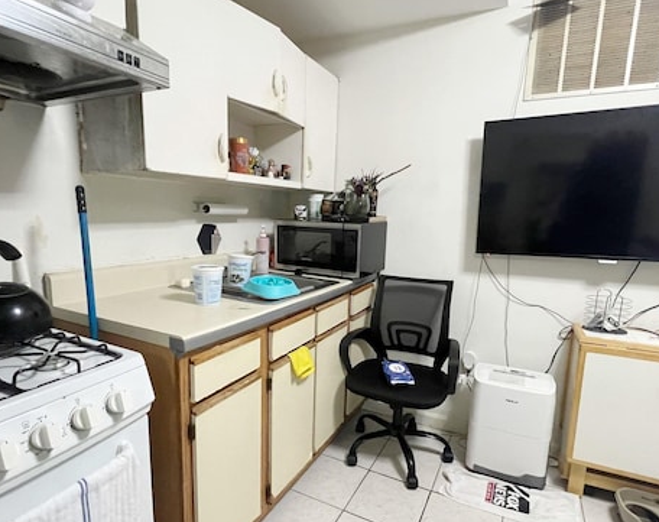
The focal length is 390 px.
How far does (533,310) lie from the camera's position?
2141mm

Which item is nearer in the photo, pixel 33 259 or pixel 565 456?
pixel 33 259

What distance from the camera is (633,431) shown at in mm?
1687

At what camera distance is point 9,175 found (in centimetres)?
124

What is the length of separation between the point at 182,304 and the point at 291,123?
118cm

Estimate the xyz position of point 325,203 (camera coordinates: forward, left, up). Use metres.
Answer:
(2.27, 0.02, 0.33)

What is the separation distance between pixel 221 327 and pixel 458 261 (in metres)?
1.59

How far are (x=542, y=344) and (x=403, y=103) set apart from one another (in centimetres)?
161

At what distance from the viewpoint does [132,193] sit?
5.32ft

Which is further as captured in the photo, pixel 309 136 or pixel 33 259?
pixel 309 136

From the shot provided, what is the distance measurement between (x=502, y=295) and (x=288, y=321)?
52.7 inches

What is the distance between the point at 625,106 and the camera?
192 cm

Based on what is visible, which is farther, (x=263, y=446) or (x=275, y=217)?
(x=275, y=217)

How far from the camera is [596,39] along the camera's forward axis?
1940mm

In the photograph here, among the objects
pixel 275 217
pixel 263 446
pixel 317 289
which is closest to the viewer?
pixel 263 446

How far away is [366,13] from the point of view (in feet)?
7.18

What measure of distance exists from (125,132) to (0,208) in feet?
1.47

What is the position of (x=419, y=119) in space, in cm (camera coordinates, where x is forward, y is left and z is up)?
(234, -54, 83)

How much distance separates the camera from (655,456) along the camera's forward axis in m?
1.66

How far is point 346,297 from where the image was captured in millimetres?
2059

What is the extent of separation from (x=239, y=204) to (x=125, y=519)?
162cm

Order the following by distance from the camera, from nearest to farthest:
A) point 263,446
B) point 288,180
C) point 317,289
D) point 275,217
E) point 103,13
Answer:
1. point 103,13
2. point 263,446
3. point 317,289
4. point 288,180
5. point 275,217

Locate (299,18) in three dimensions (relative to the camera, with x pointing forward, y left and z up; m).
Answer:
(2.24, 0.17, 1.35)
